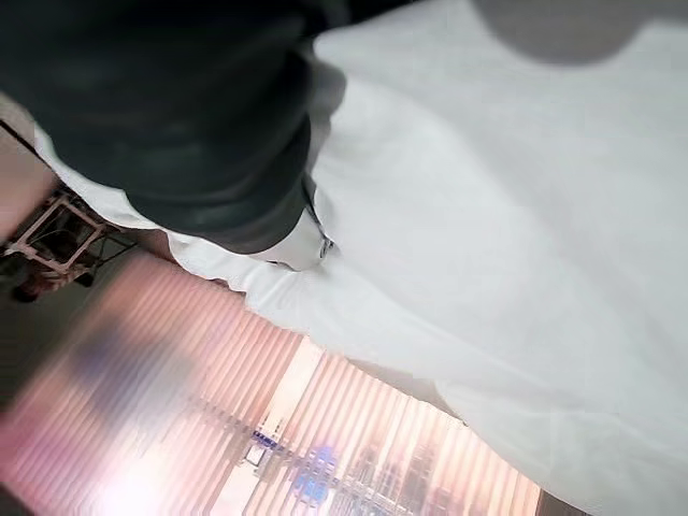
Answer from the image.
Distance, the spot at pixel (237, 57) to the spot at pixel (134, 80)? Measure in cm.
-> 2.9 centimeters
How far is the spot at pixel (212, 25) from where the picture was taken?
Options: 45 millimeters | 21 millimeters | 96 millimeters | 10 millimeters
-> 96 millimeters
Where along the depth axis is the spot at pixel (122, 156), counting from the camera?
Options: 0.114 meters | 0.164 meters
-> 0.114 meters
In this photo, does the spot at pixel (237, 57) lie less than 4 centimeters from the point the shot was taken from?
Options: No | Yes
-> No
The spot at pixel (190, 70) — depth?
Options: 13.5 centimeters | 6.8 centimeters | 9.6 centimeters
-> 9.6 centimeters
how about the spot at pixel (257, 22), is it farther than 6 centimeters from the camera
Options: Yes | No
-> Yes
